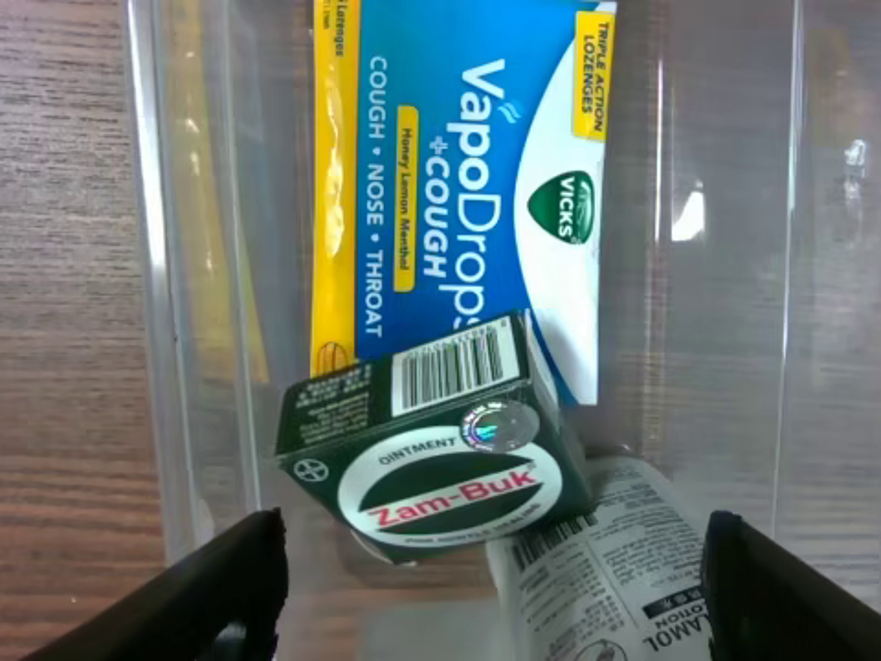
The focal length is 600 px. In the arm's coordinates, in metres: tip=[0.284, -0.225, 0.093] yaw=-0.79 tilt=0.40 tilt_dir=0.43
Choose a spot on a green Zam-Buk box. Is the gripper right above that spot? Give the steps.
Green Zam-Buk box: pixel (430, 447)
Spot straight below the gripper: (470, 470)
Gap right in the image: about -0.010 m
Gap up in the image: about 0.006 m
Image right, in the arm's axes = (cos(yaw), sin(yaw)) = (cos(-0.79), sin(-0.79)) = (0.704, -0.710)
Image up, in the arm's axes = (-sin(yaw), cos(yaw)) = (0.710, 0.704)
Move = gap right * image right + gap up * image up = -0.010 * (0.704, -0.710) + 0.006 * (0.710, 0.704) = (-0.003, 0.011) m
New position = tip + move = (0.284, -0.225) + (-0.003, 0.011) = (0.281, -0.214) m
Length of the move = sqrt((-0.003)^2 + 0.011^2) = 0.011 m
Lined up (within 0.02 m)? 0.011 < 0.02, so yes
